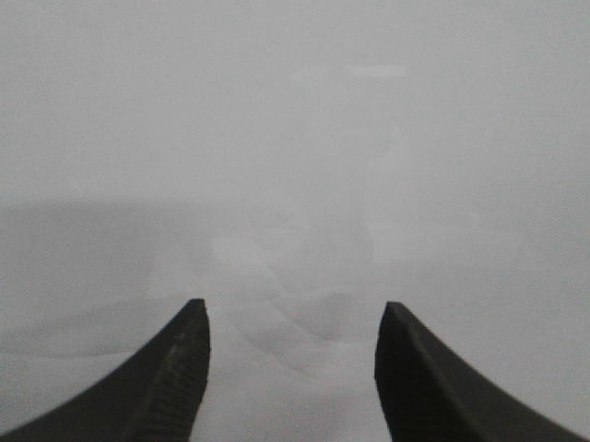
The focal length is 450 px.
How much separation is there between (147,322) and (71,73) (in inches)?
3.24

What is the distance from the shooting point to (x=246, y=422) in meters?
0.120

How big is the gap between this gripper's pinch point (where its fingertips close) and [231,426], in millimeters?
30

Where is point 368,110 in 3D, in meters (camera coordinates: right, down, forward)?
(0.026, -0.033, 0.164)

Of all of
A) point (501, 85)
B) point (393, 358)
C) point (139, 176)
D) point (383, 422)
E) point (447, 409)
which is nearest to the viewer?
point (447, 409)

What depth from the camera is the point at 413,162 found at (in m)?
0.167

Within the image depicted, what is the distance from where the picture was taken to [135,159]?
150 mm

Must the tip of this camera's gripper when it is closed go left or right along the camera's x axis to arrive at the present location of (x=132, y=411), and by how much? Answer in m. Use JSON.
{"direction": "left", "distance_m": 0.023}

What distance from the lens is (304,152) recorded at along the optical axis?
161mm

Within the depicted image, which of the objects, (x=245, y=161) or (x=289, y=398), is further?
(x=245, y=161)

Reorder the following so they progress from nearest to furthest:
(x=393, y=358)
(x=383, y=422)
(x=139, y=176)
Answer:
(x=393, y=358) → (x=383, y=422) → (x=139, y=176)

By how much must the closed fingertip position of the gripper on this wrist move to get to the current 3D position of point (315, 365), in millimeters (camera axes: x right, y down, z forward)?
(7, 16, 22)

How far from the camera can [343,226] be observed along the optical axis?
16.3cm

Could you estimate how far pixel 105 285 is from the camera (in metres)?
0.148

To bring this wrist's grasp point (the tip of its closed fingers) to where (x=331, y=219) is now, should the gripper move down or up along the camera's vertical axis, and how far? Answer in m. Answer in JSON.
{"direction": "up", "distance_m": 0.027}

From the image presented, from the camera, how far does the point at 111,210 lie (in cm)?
14.9

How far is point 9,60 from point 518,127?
17.5cm

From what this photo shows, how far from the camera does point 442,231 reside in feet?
0.563

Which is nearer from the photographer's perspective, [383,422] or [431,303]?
[383,422]

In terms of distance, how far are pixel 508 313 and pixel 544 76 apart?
0.094 meters

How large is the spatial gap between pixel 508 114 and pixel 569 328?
84 mm

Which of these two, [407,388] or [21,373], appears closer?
[407,388]

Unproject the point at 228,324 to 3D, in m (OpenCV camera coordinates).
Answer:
(-0.022, 0.039, 0.147)

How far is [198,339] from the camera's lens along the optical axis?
101 mm

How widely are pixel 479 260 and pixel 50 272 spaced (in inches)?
5.86

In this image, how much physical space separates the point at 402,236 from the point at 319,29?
81 millimetres

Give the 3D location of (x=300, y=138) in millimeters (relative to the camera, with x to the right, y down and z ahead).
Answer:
(2, -23, 160)
